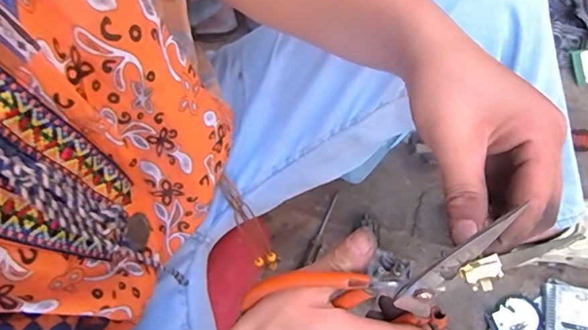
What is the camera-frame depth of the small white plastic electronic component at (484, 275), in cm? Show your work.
Edges: (459, 277), (501, 261)
True size across the view ≈ 2.2 cm
Apparent size = √((501 − 459)² + (277 − 261)²) = 45 px
Focal length ≈ 460 px
Depth = focal length × true size ÷ apparent size = 460 × 2.2 ÷ 45 = 22.5 cm
